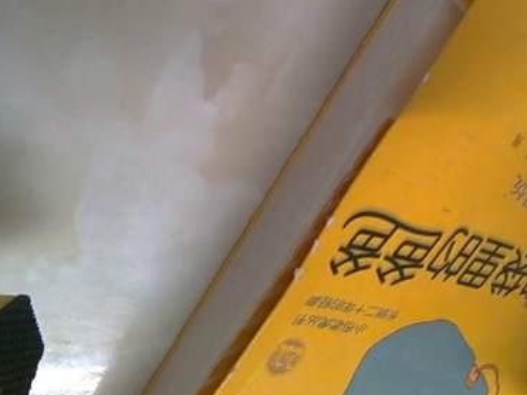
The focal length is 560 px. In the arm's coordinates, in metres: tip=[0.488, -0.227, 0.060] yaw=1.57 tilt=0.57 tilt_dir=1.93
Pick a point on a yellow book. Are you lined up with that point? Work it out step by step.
Yellow book: pixel (512, 198)
Spot straight below the gripper: (200, 233)
Error right in the image: about 0.077 m
Error up in the image: about 0.001 m
Image right, in the arm's axes = (cos(yaw), sin(yaw)) = (cos(1.57), sin(1.57)) = (0.001, 1.000)
Image up, in the arm's axes = (-sin(yaw), cos(yaw)) = (-1.000, 0.001)
Move = error right * image right + error up * image up = 0.077 * (0.001, 1.000) + 0.001 * (-1.000, 0.001) = (-0.001, 0.077) m
New position = tip + move = (0.488, -0.227) + (-0.001, 0.077) = (0.487, -0.150) m
Distance to move = sqrt((-0.001)^2 + 0.077^2) = 0.077 m
Lined up (within 0.02 m)? 0.077 >= 0.02, so no
